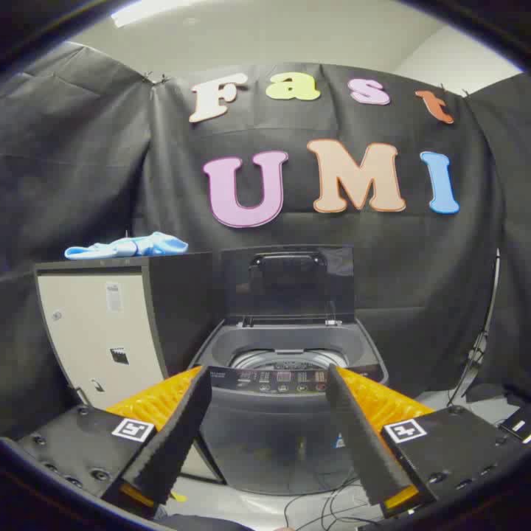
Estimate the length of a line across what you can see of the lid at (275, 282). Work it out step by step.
Physical size ≈ 33.9 cm
Edges: (221, 282), (352, 282)
Apparent size = 352 - 221 = 131 px
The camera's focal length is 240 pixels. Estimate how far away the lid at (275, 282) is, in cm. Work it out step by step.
Distance from the camera = focal length × physical size / apparent size = 240 × 33.9 / 131 = 62.1 cm
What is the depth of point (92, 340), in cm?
36.5
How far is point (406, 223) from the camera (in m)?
0.75
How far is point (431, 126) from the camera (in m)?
0.66
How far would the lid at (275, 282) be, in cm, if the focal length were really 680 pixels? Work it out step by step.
Distance from the camera = focal length × physical size / apparent size = 680 × 33.9 / 131 = 176.0 cm
